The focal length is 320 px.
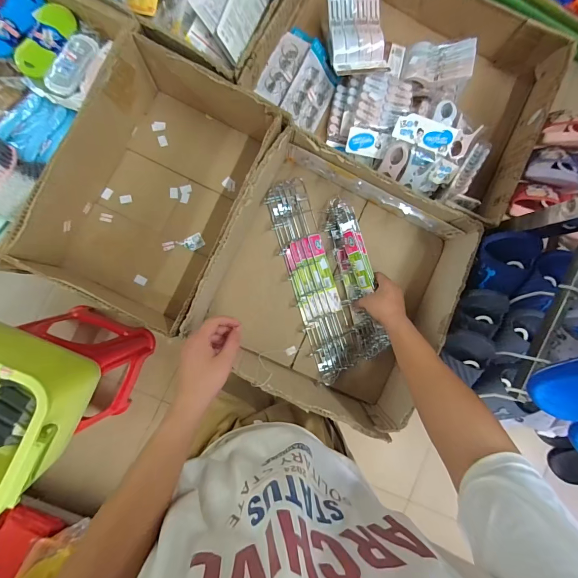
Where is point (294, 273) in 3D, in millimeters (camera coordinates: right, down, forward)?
(13, -35, 687)

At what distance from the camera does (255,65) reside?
590 mm

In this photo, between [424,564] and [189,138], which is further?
[189,138]

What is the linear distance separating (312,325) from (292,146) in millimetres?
372

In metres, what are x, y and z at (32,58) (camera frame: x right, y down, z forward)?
(-0.474, -0.429, 0.597)

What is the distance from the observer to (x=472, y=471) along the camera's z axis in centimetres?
35.5

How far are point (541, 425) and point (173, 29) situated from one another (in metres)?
1.091

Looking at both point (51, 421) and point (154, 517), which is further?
point (51, 421)

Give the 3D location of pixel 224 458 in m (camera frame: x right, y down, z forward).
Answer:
(-0.089, 0.234, 0.453)

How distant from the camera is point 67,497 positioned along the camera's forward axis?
1.345 metres

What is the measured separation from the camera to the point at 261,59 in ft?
1.962

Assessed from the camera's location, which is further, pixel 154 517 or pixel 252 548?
pixel 154 517

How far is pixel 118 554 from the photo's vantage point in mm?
341

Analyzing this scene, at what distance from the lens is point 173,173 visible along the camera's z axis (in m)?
0.688

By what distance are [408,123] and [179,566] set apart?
72.6 cm

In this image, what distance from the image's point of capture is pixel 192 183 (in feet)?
2.263

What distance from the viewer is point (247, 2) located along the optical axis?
0.624 meters

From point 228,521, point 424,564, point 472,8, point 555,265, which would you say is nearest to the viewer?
point 424,564

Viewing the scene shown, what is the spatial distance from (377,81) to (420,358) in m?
0.576

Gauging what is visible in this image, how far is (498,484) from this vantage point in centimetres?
32.3

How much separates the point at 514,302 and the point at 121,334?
131.0 centimetres

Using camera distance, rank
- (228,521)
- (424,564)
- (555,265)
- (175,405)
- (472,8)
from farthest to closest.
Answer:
(472,8) > (555,265) > (175,405) > (228,521) > (424,564)

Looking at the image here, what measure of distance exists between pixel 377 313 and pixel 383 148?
1.150 ft
